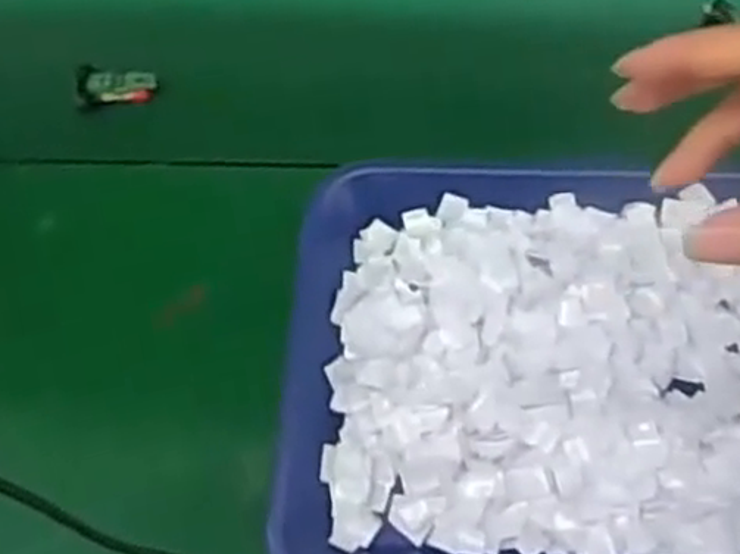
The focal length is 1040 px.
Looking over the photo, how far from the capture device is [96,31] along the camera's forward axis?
724 mm

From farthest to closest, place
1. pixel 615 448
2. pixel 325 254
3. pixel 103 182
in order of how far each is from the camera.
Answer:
pixel 103 182
pixel 325 254
pixel 615 448

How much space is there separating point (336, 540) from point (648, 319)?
0.701 feet

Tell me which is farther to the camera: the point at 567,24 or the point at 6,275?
the point at 567,24

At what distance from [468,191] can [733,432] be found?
0.210m

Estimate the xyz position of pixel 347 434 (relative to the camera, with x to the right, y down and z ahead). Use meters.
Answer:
(-0.011, 0.089, 0.595)

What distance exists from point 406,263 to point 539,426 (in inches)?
5.14

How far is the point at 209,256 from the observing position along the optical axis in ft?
2.337

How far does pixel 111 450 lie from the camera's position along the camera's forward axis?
2.274ft

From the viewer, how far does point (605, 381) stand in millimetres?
568

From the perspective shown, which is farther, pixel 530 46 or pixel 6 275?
pixel 530 46

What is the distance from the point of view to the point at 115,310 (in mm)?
701

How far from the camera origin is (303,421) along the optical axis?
1.909 ft

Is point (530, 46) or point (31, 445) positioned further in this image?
point (530, 46)

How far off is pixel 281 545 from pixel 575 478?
0.525 feet

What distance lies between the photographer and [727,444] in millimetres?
554

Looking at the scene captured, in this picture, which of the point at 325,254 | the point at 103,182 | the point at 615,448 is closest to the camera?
the point at 615,448

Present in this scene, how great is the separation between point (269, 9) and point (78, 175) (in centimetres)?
17.5

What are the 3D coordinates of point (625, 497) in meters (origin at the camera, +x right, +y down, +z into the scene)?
(0.138, 0.119, 0.547)

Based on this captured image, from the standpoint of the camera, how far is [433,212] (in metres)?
0.633

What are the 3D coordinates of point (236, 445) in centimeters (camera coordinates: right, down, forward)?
(-8.8, 11.3, 71.3)

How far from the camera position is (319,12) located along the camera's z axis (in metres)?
0.748

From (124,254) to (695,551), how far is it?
40.4cm
